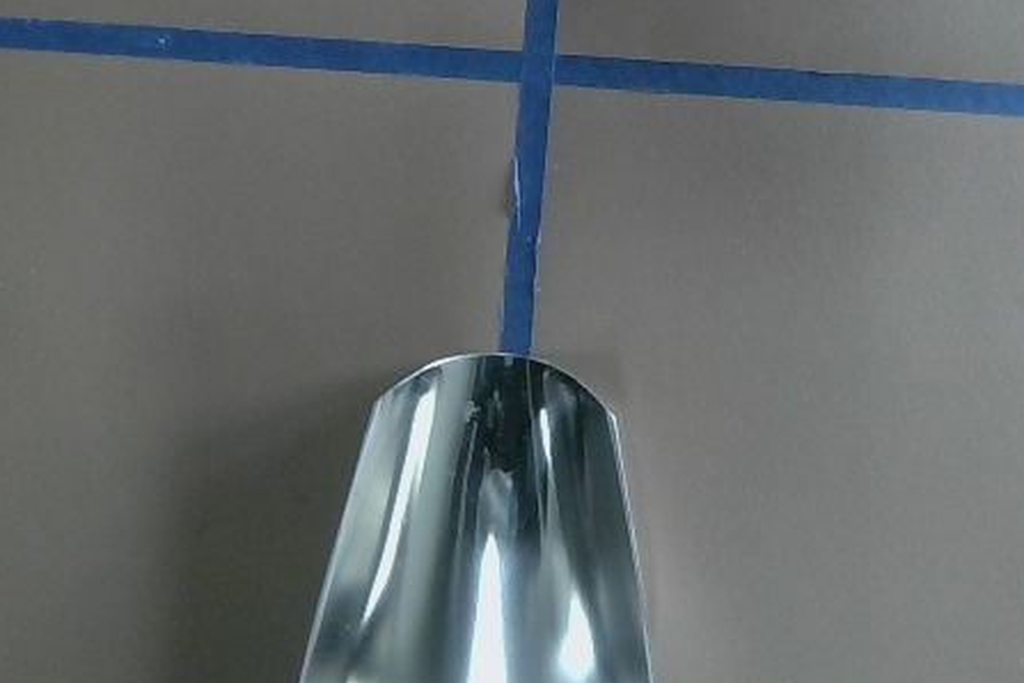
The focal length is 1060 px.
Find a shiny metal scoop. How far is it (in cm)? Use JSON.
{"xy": [484, 567], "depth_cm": 30.6}
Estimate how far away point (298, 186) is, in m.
0.33
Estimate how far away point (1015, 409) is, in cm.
32.5
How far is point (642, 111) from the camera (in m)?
0.33
